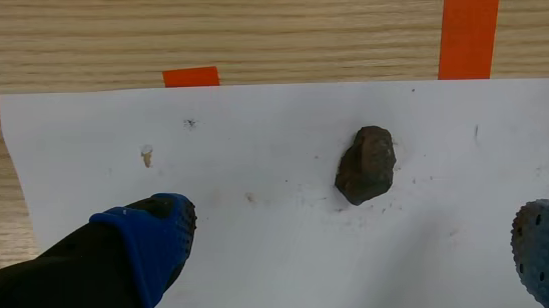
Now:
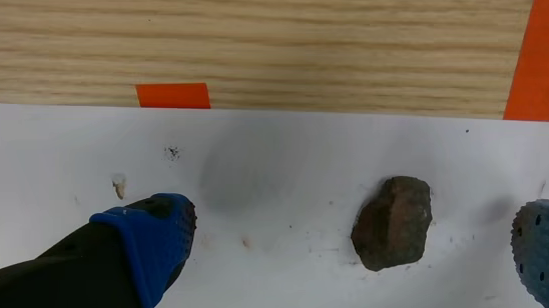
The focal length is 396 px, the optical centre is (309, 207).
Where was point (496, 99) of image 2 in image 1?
[430, 64]
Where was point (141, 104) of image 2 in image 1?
[166, 85]
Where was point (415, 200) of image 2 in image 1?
[380, 140]
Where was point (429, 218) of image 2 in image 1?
[392, 157]
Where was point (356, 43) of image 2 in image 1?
[324, 30]
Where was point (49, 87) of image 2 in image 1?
[94, 77]
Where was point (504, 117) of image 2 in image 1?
[438, 78]
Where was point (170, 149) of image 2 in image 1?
[189, 121]
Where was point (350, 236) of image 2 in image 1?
[334, 184]
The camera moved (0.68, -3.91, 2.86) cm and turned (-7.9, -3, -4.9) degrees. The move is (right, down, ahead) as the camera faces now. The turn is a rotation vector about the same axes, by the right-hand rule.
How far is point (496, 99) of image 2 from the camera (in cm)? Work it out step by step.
Same point in image 1: (430, 64)
Lens distortion: small
With the camera's turn undone = (430, 64) rotated by (7.9, 3, 4.9) degrees = (477, 8)
Parallax in y = 8 − 99 = -91 px
Pixels from centre = 8 − 207 = -199 px
Depth = (focal length × move down − pixels from centre × move ahead) / parallax = (396 × (-3.91) − (-199) × 2.86) / (-91) = (-1548.36 − (-569.14)) / (-91) = -979.22 / (-91) = 10.8 cm
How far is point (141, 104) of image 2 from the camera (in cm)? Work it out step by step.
Same point in image 1: (166, 85)
Lens distortion: small
With the camera's turn undone = (166, 85) rotated by (7.9, 3, 4.9) degrees = (195, 13)
Parallax in y = 13 − 104 = -91 px
Pixels from centre = 13 − 207 = -194 px
Depth = (focal length × move down − pixels from centre × move ahead) / parallax = (396 × (-3.91) − (-194) × 2.86) / (-91) = (-1548.36 − (-554.84)) / (-91) = -993.52 / (-91) = 10.9 cm
